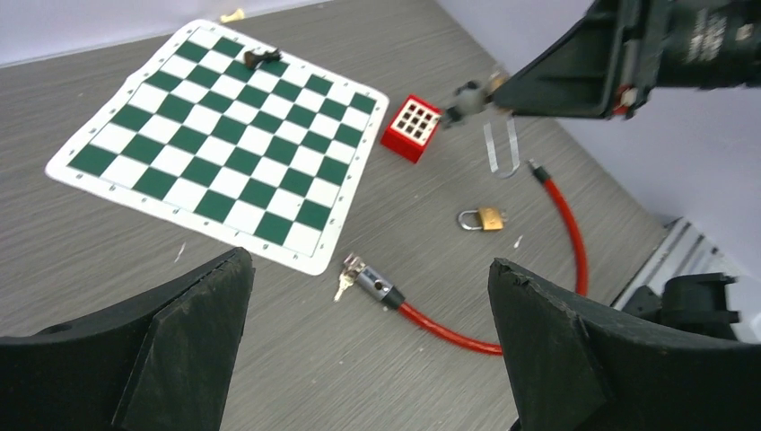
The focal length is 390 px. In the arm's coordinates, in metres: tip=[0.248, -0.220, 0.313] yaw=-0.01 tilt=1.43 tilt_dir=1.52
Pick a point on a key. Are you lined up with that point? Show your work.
Key: pixel (345, 280)
Going straight down, the gripper lands at: (298, 384)
Error right in the picture ≈ 0.043 m
Error up in the picture ≈ 0.117 m
Picture right, in the arm's axes = (cos(yaw), sin(yaw)) = (cos(-0.01), sin(-0.01)) = (1.000, -0.010)
Picture up, in the arm's axes = (-sin(yaw), cos(yaw)) = (0.010, 1.000)
Move = error right × picture right + error up × picture up = 0.043 × (1.000, -0.010) + 0.117 × (0.010, 1.000) = (0.044, 0.117) m
New position = tip + move = (0.248, -0.220) + (0.044, 0.117) = (0.292, -0.103) m
Distance to move = √(0.044² + 0.117²) = 0.125 m
Lined up (within 0.02 m)? 0.125 ≥ 0.02, so no
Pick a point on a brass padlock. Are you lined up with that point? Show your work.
Brass padlock: pixel (493, 219)
Going straight down, the gripper lands at: (298, 384)
Error right in the picture ≈ 0.253 m
Error up in the picture ≈ 0.229 m
Picture right, in the arm's axes = (cos(yaw), sin(yaw)) = (cos(-0.01), sin(-0.01)) = (1.000, -0.010)
Picture up, in the arm's axes = (-sin(yaw), cos(yaw)) = (0.010, 1.000)
Move = error right × picture right + error up × picture up = 0.253 × (1.000, -0.010) + 0.229 × (0.010, 1.000) = (0.255, 0.226) m
New position = tip + move = (0.248, -0.220) + (0.255, 0.226) = (0.503, 0.006) m
Distance to move = √(0.255² + 0.226²) = 0.341 m
Lined up (within 0.02 m)? 0.341 ≥ 0.02, so no
